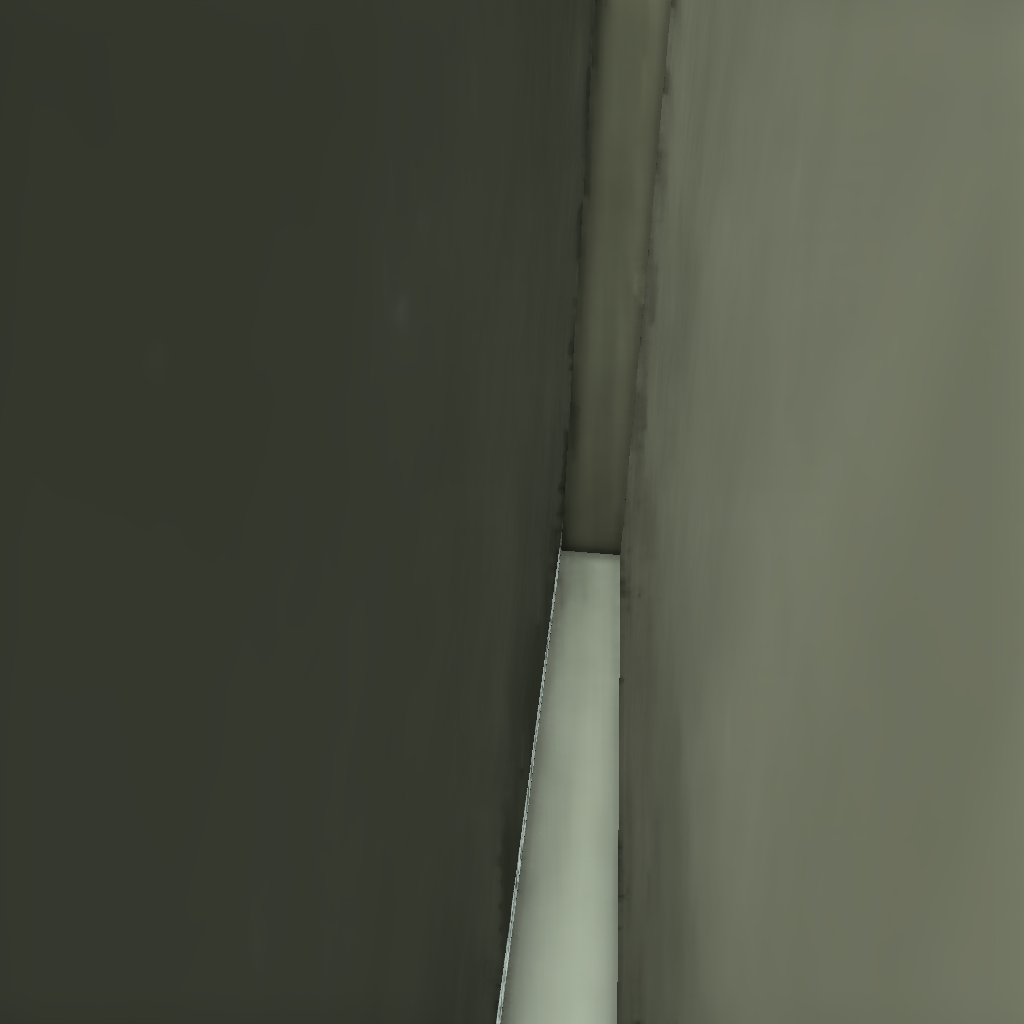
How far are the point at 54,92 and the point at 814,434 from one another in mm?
251

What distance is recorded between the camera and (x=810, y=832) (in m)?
0.267

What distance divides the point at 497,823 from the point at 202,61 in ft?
2.218

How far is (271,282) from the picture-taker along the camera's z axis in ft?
0.490

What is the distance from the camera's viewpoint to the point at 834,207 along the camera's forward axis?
295 millimetres

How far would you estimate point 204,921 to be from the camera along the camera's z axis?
0.141 m

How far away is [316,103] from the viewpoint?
0.165 meters

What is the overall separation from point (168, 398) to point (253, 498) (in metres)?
0.034

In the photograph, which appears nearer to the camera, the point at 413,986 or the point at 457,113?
the point at 457,113

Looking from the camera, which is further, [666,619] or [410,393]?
[666,619]

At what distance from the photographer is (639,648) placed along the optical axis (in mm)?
1090

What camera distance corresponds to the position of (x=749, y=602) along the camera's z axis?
1.288ft

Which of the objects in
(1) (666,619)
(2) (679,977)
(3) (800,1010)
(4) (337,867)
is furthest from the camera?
(1) (666,619)

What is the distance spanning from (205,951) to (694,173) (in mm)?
797

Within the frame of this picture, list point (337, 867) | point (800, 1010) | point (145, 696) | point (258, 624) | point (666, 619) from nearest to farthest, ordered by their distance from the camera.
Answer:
1. point (145, 696)
2. point (258, 624)
3. point (337, 867)
4. point (800, 1010)
5. point (666, 619)

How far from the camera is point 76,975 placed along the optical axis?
0.344 ft

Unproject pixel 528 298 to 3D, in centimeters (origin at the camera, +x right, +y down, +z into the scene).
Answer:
(1.1, -14.4, 64.7)

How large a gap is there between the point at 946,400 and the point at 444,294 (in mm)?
170

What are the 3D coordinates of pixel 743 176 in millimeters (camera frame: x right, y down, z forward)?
(123, -179, 509)

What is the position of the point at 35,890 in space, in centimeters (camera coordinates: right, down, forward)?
(-4.7, 3.8, 9.5)

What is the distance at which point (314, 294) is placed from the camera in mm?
172

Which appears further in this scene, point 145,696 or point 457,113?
point 457,113

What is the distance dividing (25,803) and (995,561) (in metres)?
0.146
